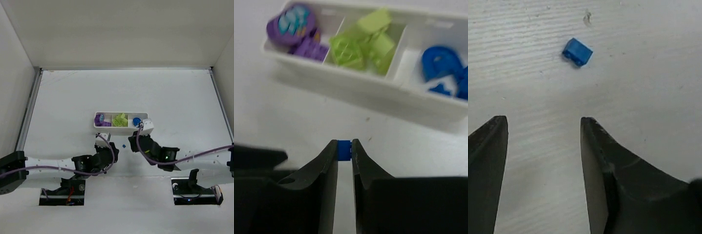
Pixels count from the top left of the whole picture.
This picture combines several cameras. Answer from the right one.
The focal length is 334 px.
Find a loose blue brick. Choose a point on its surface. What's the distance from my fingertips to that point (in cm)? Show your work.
Where the fingertips would meet: pixel (548, 122), depth: about 14.9 cm
Loose blue brick: pixel (577, 52), depth: about 20.5 cm
Ahead = object depth - fingertip depth = 20.5 - 14.9 = 5.6 cm
Right of the fingertips: about 1.6 cm
Down from the fingertips: about -3.7 cm
Distance = sqrt(ahead^2 + right^2 + down^2) = sqrt(5.6^2 + 1.6^2 + (-3.7)^2) = 6.9 cm
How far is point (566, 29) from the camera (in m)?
0.21
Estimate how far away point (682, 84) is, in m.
0.24
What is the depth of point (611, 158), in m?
0.09
